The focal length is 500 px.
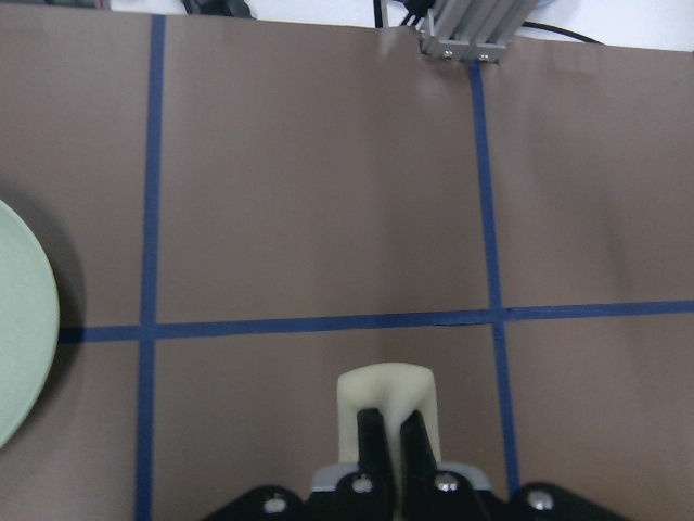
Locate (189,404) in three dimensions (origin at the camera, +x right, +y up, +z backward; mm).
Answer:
(-103, -92, -318)

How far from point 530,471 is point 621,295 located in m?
0.155

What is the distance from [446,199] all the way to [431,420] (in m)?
0.253

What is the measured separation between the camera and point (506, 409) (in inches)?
14.04

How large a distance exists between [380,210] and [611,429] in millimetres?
235

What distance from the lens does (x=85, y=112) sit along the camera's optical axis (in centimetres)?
34.8

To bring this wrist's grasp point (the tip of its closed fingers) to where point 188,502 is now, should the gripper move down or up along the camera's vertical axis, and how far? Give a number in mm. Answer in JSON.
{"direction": "down", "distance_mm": 89}

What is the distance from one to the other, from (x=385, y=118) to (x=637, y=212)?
0.732ft

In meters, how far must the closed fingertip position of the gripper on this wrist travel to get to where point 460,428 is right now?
0.206

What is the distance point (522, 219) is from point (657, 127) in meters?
0.166

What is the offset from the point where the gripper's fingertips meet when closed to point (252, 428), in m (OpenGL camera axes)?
(-0.076, -0.050, -0.162)

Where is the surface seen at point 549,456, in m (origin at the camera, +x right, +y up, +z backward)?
(0.140, -0.139, -0.355)

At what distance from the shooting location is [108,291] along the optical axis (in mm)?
324

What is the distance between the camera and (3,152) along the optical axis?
1.087ft

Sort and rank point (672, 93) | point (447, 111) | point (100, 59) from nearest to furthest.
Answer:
point (100, 59) < point (447, 111) < point (672, 93)

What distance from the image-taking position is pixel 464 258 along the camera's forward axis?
14.83 inches

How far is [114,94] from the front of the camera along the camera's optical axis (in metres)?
0.355

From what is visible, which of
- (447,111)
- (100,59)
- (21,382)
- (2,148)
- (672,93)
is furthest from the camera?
(672,93)

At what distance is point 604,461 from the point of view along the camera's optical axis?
14.24 inches

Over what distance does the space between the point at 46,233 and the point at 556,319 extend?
1.191 feet

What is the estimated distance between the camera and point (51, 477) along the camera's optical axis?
294 mm

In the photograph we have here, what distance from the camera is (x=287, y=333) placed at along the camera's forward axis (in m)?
0.340

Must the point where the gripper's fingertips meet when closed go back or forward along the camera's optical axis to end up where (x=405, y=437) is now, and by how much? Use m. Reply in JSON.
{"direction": "back", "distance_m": 0.020}

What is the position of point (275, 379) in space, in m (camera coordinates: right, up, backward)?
(-0.050, -0.079, -0.332)

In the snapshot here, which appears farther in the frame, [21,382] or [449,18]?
[449,18]

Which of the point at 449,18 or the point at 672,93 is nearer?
the point at 449,18

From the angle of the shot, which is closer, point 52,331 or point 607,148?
point 52,331
